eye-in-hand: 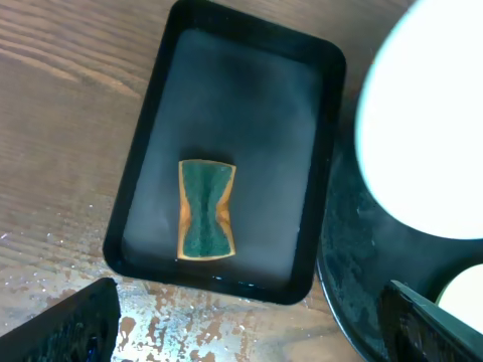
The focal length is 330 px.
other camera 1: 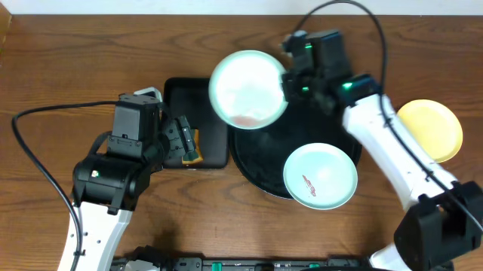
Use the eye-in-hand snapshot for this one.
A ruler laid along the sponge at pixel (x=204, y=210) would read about 9.3 cm.
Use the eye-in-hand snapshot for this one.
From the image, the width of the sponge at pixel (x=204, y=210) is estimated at 4.7 cm.
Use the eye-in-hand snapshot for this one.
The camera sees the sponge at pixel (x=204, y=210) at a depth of 30.2 cm.
